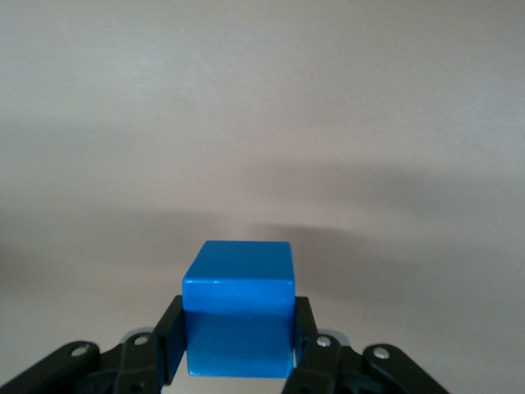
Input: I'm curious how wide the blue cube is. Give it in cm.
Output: Approx. 4.7 centimetres
